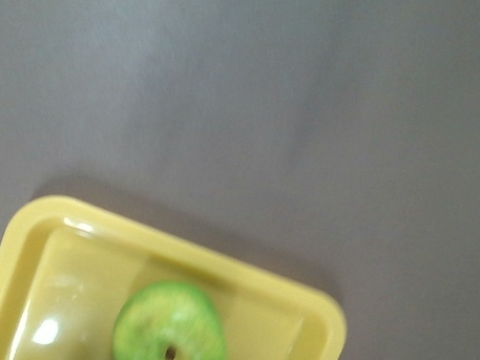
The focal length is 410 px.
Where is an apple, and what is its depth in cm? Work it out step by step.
Location: (169, 343)
Edge pixels: (112, 343), (226, 343)
Apparent size = 226 - 112 = 114 px
True size ≈ 7.4 cm
Distance from the camera = focal length × true size / apparent size = 410 × 7.4 / 114 = 26.6 cm
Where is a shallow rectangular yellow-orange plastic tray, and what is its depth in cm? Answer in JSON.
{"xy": [71, 259], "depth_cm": 30.4}
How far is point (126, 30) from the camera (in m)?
0.286
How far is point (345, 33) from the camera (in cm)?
30.3
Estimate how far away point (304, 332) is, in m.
0.332
